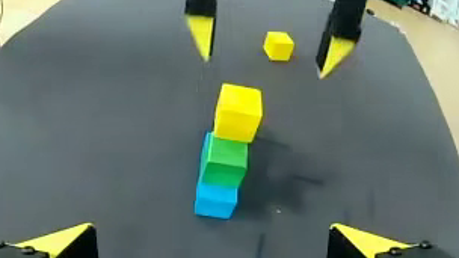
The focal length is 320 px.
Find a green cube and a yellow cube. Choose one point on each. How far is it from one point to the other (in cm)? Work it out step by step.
Green cube: at (222, 157), depth ≈ 23.3 cm
Yellow cube: at (239, 104), depth ≈ 23.0 cm
Difference in the image plane ≈ 4.0 cm
Depth difference = 23.3 - 23.0 = 0.3 cm
Straight-line distance = sqrt(difference in the image plane^2 + depth difference^2) = sqrt(4.0^2 + 0.3^2) = 4.0 cm
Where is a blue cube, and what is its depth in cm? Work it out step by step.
Pixel: (216, 202)
Opposite edges: (197, 198), (234, 205)
Span in the image = sqrt((234 - 197)^2 + (205 - 198)^2) = 38 px
Physical span ≈ 3.0 cm
Distance from the camera = focal length * physical span / span in the image = 320 * 3.0 / 38 = 25.3 cm
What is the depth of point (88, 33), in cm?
41.4
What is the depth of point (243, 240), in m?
0.25
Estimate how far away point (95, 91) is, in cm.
33.7
